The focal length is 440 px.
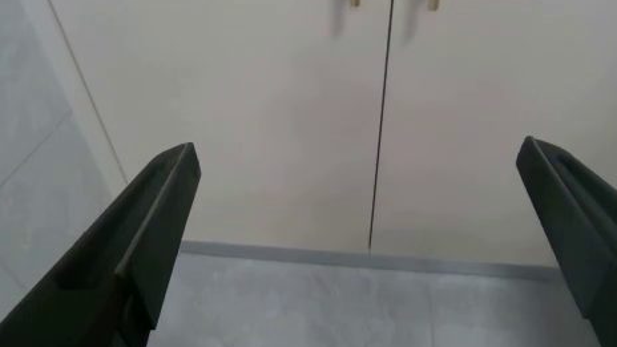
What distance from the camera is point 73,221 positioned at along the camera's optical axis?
0.654m

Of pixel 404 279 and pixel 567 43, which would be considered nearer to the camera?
pixel 567 43

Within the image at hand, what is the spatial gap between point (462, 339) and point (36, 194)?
0.728 meters

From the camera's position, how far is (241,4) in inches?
19.22

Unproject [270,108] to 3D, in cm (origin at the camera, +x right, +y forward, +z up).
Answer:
(-5.0, 58.6, 8.9)

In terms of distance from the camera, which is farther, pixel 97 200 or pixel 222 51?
pixel 97 200

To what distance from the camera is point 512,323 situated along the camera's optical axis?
801mm

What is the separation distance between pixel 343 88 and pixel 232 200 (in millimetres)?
294

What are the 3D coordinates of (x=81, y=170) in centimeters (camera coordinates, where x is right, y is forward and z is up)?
(-34.2, 66.5, 0.4)

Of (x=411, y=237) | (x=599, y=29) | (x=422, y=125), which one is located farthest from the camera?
(x=411, y=237)

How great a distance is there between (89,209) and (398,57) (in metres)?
0.523

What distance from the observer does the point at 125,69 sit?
1.863ft

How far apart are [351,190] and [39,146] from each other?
1.435 feet

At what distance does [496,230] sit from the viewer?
712mm

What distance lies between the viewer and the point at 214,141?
0.641 metres

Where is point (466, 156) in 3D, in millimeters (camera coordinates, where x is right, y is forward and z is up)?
(225, 604, 25)

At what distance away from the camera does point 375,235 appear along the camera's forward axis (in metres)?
0.764

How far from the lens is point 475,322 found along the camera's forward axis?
80.8 cm

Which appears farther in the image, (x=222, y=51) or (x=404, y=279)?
(x=404, y=279)

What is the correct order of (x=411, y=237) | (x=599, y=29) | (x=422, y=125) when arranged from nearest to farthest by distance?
(x=599, y=29) → (x=422, y=125) → (x=411, y=237)

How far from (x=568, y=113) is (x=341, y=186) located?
332mm

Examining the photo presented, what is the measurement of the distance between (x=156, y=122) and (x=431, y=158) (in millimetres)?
399

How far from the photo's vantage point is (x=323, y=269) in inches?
36.70
